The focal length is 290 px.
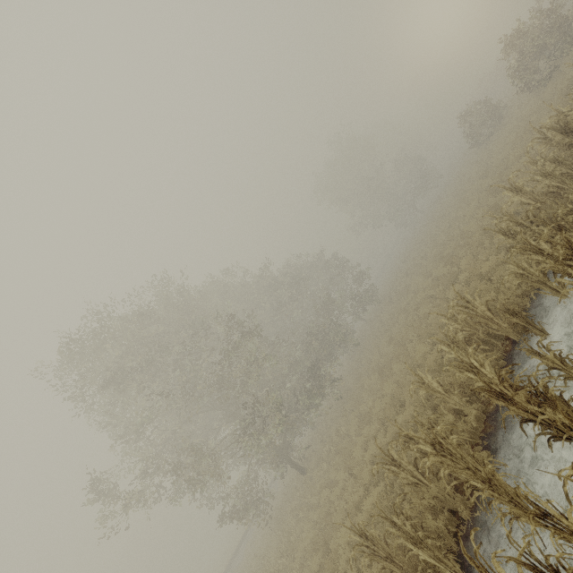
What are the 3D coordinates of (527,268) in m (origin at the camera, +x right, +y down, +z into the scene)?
(5.30, -0.40, 6.29)

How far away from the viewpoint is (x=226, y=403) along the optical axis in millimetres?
17906

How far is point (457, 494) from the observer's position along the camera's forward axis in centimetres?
564

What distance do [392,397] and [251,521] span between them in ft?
42.3

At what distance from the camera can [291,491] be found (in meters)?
19.8

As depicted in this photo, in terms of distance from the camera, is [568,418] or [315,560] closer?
[568,418]

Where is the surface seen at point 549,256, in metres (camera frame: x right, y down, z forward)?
(5.12, -0.58, 5.59)

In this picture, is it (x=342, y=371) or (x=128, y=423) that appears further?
(x=342, y=371)

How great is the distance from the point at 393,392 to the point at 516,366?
5.99m

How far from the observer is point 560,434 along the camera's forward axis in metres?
4.45

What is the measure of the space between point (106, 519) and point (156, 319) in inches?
431

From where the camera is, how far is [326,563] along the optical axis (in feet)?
26.9

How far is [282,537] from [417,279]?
16776 mm

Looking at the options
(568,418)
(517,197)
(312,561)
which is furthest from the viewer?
(312,561)

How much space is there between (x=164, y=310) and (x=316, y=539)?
49.4 ft

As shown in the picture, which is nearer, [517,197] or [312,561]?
[517,197]

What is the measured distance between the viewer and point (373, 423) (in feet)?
40.3

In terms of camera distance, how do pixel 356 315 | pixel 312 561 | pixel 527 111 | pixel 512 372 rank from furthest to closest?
1. pixel 356 315
2. pixel 527 111
3. pixel 312 561
4. pixel 512 372

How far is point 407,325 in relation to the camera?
610 inches
